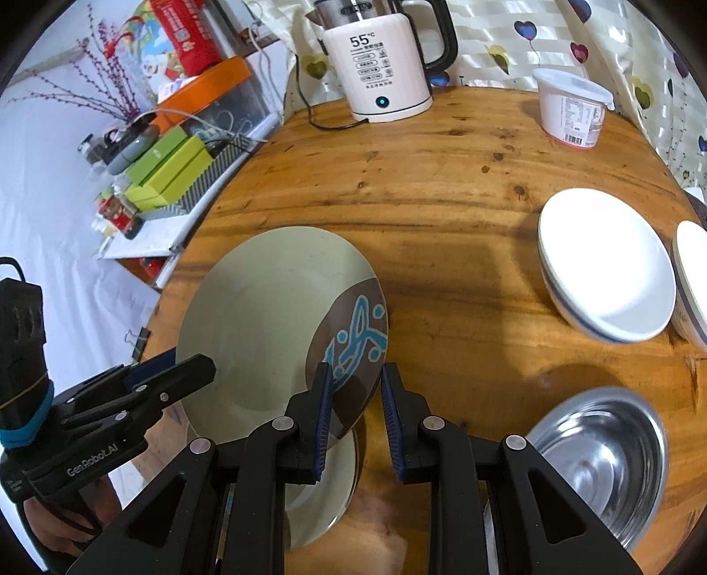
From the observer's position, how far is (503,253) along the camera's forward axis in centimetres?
19.3

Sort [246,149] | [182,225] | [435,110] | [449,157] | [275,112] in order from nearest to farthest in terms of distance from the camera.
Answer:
[449,157], [435,110], [182,225], [246,149], [275,112]

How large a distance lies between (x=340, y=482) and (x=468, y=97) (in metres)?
0.554

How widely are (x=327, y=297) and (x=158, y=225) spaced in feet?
1.875

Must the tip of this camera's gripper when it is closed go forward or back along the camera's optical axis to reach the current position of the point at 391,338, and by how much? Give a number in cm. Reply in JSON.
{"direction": "forward", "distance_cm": 6.3}

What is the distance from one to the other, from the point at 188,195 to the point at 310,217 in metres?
0.317

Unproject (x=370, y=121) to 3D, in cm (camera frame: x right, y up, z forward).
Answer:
(2.8, 28.9, 37.1)

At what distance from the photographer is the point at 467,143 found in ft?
0.905

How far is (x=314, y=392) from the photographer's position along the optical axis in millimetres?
96

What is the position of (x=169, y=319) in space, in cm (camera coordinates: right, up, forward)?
(-24.0, -2.5, 29.6)

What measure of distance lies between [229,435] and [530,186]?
1.084 feet

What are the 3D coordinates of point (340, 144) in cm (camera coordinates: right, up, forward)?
(-1.8, 23.2, 35.8)

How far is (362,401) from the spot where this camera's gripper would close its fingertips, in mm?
18

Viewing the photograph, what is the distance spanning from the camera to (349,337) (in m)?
0.133

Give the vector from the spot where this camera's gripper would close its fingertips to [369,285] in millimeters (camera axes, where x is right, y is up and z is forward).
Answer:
(7, 44, 6)

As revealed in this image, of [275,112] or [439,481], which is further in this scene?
[275,112]

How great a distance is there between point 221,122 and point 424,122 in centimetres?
48.1

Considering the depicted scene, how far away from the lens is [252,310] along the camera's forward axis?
0.543ft

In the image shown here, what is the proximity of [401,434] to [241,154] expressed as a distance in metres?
0.623

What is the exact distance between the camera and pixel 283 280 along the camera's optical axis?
16.5 centimetres

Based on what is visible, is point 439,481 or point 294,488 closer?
point 439,481

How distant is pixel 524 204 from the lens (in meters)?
0.208

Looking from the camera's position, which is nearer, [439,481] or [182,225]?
[439,481]

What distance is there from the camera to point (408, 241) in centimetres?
22.9

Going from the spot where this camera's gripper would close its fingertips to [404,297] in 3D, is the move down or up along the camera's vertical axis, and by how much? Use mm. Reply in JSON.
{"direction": "up", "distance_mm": 39}

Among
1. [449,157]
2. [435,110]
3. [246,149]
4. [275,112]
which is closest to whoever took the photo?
[449,157]

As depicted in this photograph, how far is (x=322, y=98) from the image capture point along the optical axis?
1.748 ft
